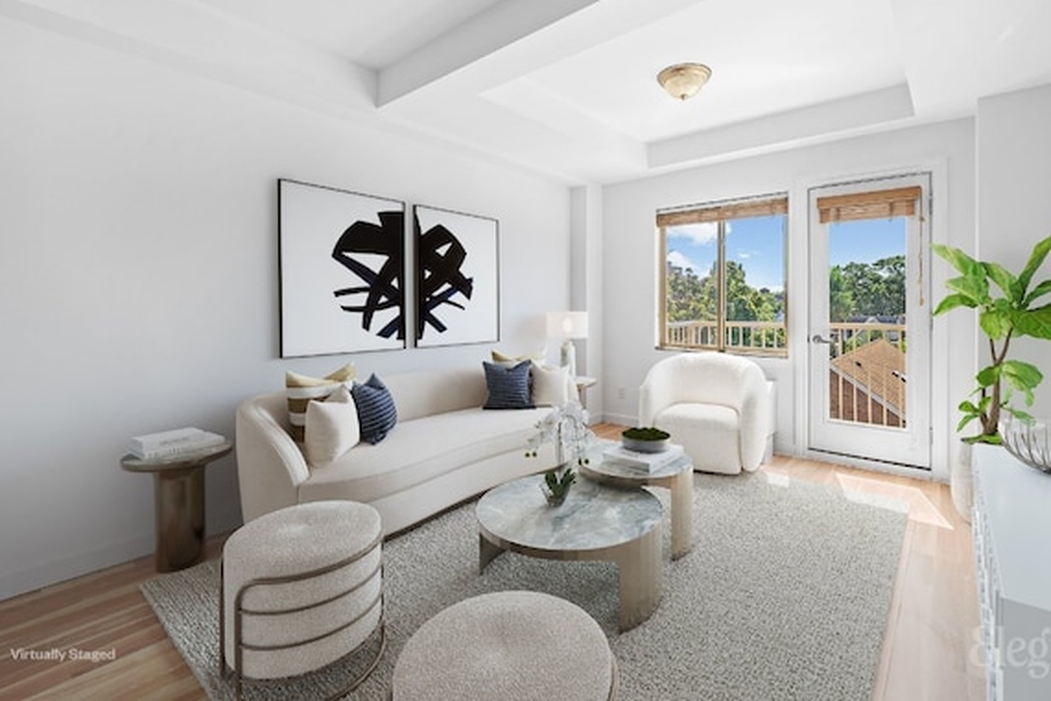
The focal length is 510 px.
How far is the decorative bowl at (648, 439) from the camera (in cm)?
275.4
